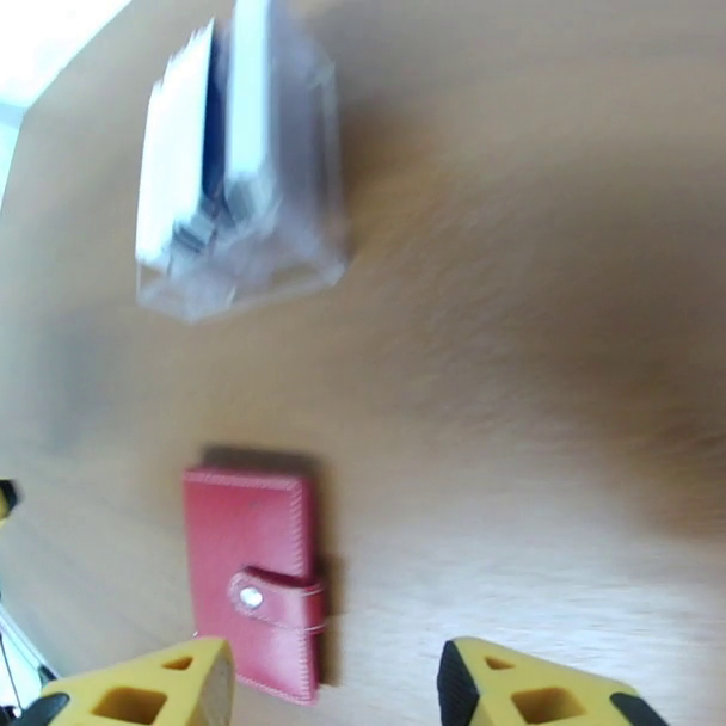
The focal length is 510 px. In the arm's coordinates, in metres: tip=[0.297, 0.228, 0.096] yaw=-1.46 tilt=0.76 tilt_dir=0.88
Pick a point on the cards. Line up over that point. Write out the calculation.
Cards: at (200, 178)
Going straight down, the gripper lands at: (507, 543)
Offset right in the picture ≈ -0.073 m
Offset up in the picture ≈ 0.123 m
Picture right, in the arm's axes = (cos(yaw), sin(yaw)) = (cos(-1.46), sin(-1.46)) = (0.111, -0.994)
Picture up, in the arm's axes = (-sin(yaw), cos(yaw)) = (0.994, 0.111)
Move = offset right × picture right + offset up × picture up = -0.073 × (0.111, -0.994) + 0.123 × (0.994, 0.111) = (0.114, 0.086) m
Target = tip + move = (0.297, 0.228) + (0.114, 0.086) = (0.411, 0.314) m
Distance to move = √(0.114² + 0.086²) = 0.143 m
Lined up to begin with (within 0.02 m)? 0.143 ≥ 0.02, so no
